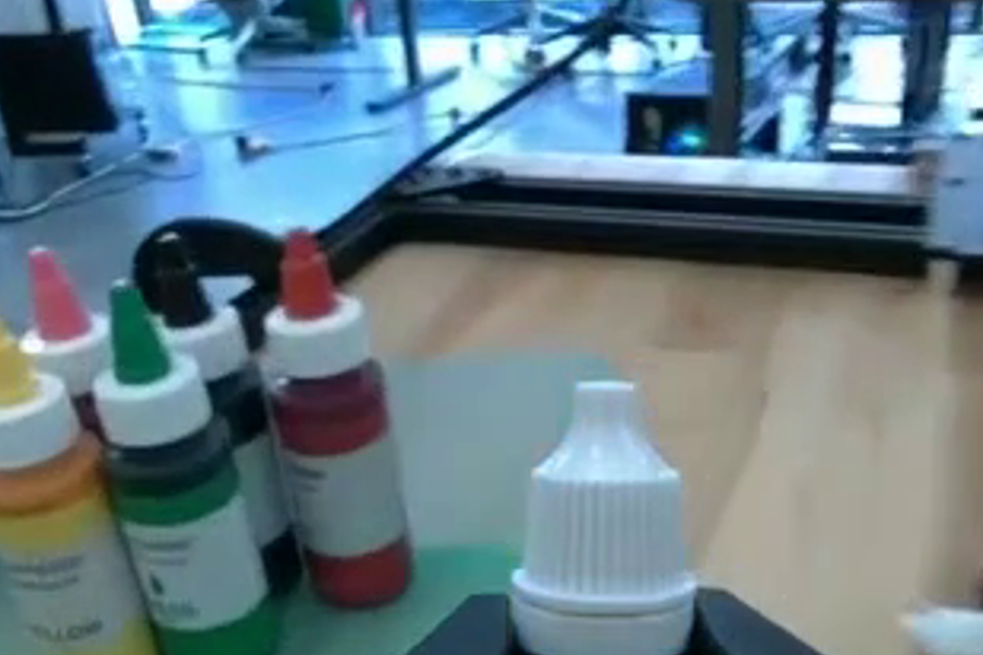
If the arm's fingers were set just wide enough for the dropper bottle located at (602, 580), would they be too narrow for the red food coloring bottle located at (332, 418)?
yes

To correct an aim that landed on the dropper bottle located at (602, 580) when the red food coloring bottle located at (332, 418) was the target, which way in the image should it move, right or left?
left

From the camera's view, does putting your hand on the left side of the dropper bottle located at (602, 580) and pushing move the dropper bottle located at (602, 580) toward the red food coloring bottle located at (332, 418)?
no

If a sorter got both items wrong, which would it have put in the 'large' bin: the red food coloring bottle located at (332, 418) or the dropper bottle located at (602, 580)?
the dropper bottle

